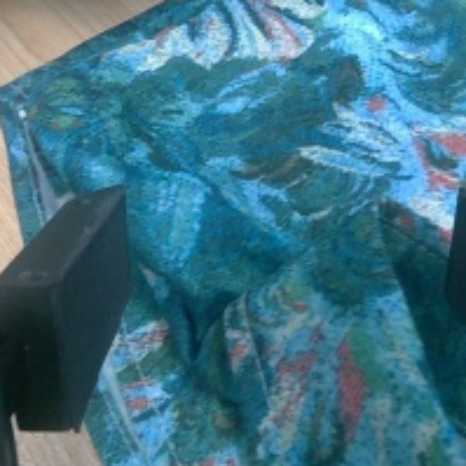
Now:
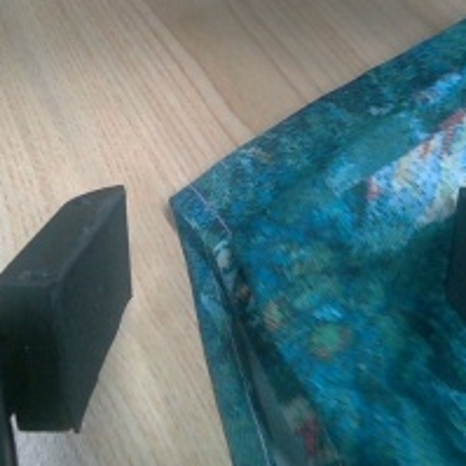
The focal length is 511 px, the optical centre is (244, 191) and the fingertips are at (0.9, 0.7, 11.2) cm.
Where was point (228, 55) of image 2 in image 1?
[30, 19]
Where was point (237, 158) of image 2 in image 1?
[40, 67]
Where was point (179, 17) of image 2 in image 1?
out of view
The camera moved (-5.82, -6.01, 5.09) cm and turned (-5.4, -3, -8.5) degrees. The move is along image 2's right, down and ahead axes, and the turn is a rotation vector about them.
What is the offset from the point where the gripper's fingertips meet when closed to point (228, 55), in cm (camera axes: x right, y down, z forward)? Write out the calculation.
In image 1: (30, 19)
Lens distortion: small
Without the rotation = (30, 19) rotated by (5.4, 3, 8.5) degrees = (85, -61)
Shift in x = 85 - 228 = -143 px
Pixels from centre = 85 - 244 = -159 px
Depth = (focal length × move right - pixels from centre × move ahead) / shift = (511 × (-5.82) - (-159) × 5.09) / (-143) = (-2974.02 - (-809.31)) / (-143) = -2164.71 / (-143) = 15.1 cm
Right of the camera = (x - centre x) × depth / focal length = (228 - 244) × 15.1 / 511 = -0.5 cm
Down from the camera = (y - centre y) × depth / focal length = (55 - 191) × 15.1 / 511 = -4.0 cm
Offset = (right, down, depth) - fingertips = (-0.5, -4.0, 15.1) - (0.9, 0.7, 11.2) = (-1.4, -4.7, 3.9) cm
If I closed now, would that point be between the fingertips? no
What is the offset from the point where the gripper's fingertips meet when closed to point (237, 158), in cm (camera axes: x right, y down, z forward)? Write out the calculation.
In image 1: (40, 67)
Lens distortion: small
Without the rotation = (40, 67) rotated by (5.4, 3, 8.5) degrees = (89, -10)
Shift in y = -10 - 158 = -168 px
Pixels from centre = -10 - 191 = -201 px
Depth = (focal length × move down - pixels from centre × move ahead) / shift = (511 × (-6.01) - (-201) × 5.09) / (-168) = (-3071.11 - (-1023.09)) / (-168) = -2048.02 / (-168) = 12.2 cm
Right of the camera = (x - centre x) × depth / focal length = (237 - 244) × 12.2 / 511 = -0.2 cm
Down from the camera = (y - centre y) × depth / focal length = (158 - 191) × 12.2 / 511 = -0.8 cm
Offset = (right, down, depth) - fingertips = (-0.2, -0.8, 12.2) - (0.9, 0.7, 11.2) = (-1.1, -1.5, 1.0) cm
If I closed now, would that point be between the fingertips? maybe
